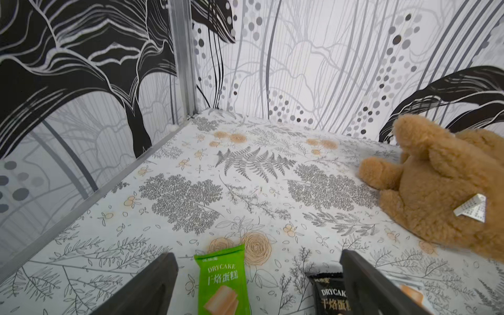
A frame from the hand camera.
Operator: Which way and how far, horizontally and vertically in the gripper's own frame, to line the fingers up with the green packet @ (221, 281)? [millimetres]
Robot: left 32 millimetres, down 89 millimetres
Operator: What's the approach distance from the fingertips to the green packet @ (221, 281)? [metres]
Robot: 0.041 metres
